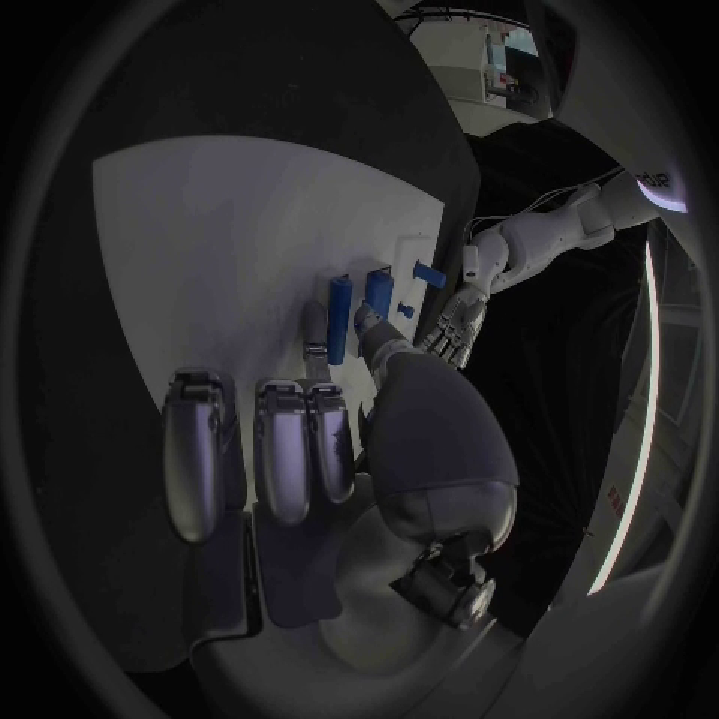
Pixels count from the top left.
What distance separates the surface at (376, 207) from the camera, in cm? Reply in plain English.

The surface at (376, 207) has a depth from the camera of 15.7 cm.

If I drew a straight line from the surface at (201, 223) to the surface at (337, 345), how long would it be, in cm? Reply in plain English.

The straight-line distance between the surface at (201, 223) and the surface at (337, 345) is 10.8 cm.

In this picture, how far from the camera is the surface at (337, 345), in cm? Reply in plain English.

The surface at (337, 345) appears at a camera distance of 15.1 cm.

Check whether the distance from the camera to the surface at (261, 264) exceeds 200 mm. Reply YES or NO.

NO

